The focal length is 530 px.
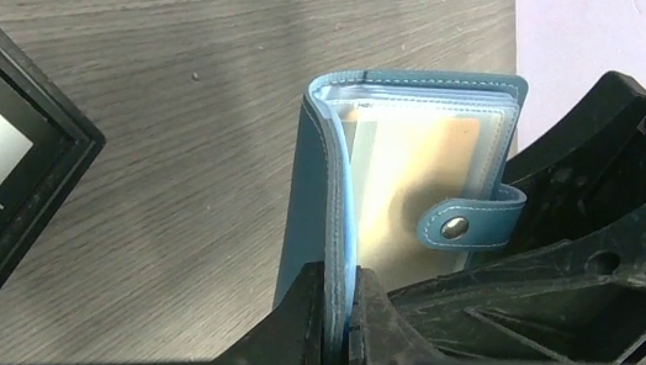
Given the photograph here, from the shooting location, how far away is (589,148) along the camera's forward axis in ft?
0.622

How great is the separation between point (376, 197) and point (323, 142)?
37 millimetres

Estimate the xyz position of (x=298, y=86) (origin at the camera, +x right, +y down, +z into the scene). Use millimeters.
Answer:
(-12, -49, 276)

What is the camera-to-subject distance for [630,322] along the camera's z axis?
164 mm

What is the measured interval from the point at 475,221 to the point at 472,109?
0.037 m

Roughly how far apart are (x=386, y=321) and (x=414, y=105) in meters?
0.081

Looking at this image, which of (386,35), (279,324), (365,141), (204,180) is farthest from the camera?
(386,35)

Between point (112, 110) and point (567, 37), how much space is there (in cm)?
65.2

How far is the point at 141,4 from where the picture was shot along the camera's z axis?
191mm

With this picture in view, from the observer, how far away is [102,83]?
0.179 metres

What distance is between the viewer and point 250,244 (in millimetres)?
247

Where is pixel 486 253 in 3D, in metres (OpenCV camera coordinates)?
(0.059, 0.026, 0.189)

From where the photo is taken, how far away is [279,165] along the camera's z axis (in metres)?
0.263

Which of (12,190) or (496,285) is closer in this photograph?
(12,190)

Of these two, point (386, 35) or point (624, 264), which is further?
point (386, 35)

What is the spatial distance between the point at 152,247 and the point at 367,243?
0.081 m

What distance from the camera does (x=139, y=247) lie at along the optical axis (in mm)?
193

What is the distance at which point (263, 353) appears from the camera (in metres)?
0.083

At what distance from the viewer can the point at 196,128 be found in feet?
0.706

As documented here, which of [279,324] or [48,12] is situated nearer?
[279,324]

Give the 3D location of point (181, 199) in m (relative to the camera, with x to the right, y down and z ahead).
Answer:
(-0.055, 0.007, 0.210)

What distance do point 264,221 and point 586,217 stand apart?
0.140 meters

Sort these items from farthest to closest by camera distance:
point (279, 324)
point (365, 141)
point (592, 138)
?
point (592, 138) → point (365, 141) → point (279, 324)
